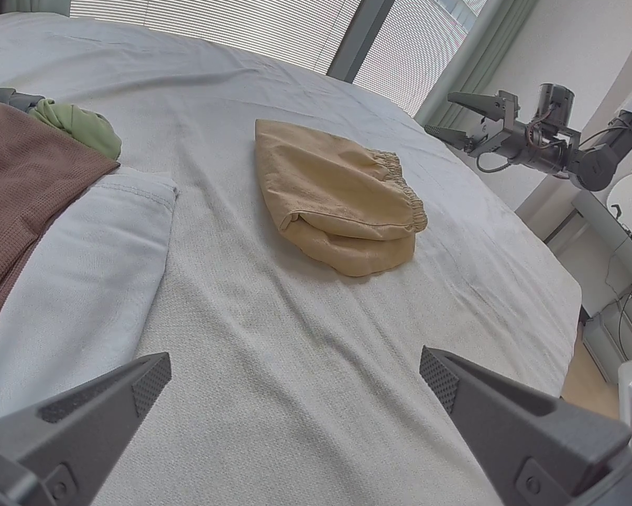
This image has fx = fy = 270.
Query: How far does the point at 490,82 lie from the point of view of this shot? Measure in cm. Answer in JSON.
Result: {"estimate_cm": 160.8}
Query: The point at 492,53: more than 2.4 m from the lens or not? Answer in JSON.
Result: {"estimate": false}
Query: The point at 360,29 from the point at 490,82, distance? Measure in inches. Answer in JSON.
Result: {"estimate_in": 46.5}
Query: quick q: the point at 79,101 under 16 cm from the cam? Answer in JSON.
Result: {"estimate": false}
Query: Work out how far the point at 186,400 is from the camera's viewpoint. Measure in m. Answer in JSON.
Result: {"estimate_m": 0.165}
